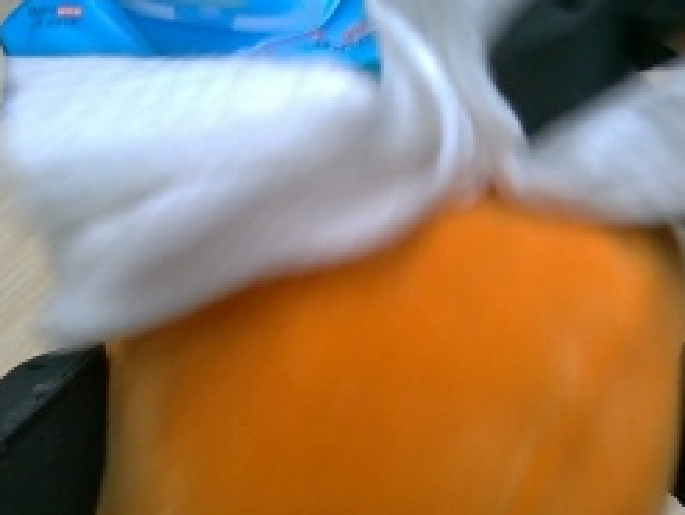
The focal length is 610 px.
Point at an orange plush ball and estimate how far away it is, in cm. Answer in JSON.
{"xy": [394, 430], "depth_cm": 7.8}
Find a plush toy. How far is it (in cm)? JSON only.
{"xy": [371, 279], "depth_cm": 7.5}
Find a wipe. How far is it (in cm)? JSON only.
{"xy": [213, 171], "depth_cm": 6.9}
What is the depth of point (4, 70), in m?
0.401
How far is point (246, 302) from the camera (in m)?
0.076
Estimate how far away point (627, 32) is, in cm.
7.6
